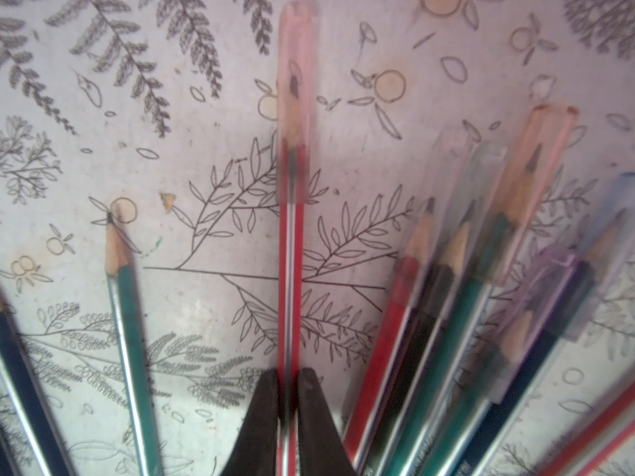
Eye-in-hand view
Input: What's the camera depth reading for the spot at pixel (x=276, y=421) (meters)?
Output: roughly 0.075 m
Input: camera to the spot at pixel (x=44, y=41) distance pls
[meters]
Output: roughly 0.071 m
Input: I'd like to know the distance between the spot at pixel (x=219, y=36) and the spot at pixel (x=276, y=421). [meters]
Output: roughly 0.101 m
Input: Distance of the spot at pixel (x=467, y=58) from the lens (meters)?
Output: roughly 0.081 m
